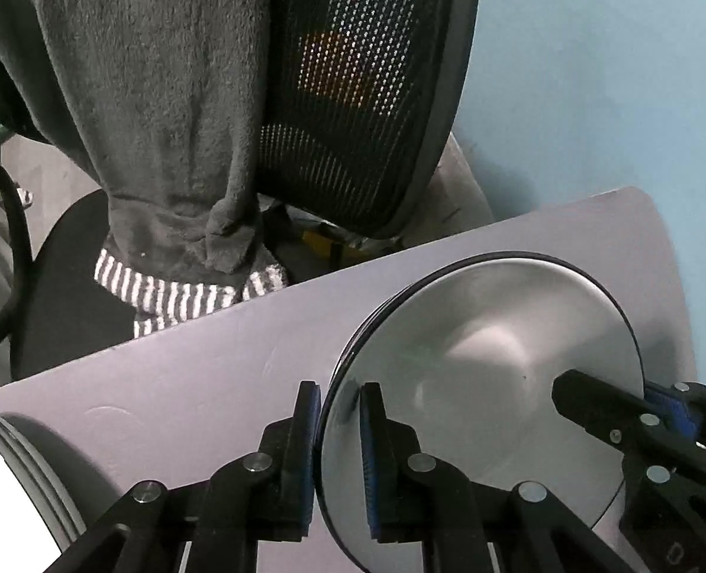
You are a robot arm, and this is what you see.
> Checking: how far is the dark grey towel at [151, 77] from my camera right now?
about 20.1 cm
> Does the grey table at [174, 391] appear closer to the camera than the surface at [381, 196] in this picture? True or false?
true
> Give me the difference in range between the surface at [205, 129] and the surface at [226, 340], the first being farther.
about 6.8 cm
> Depth order question: does the surface at [342, 332] come after the surface at [244, 136] going away from the camera? True or false?
false
> Tell me the distance from the viewpoint to the surface at [173, 49].
about 18.0 cm
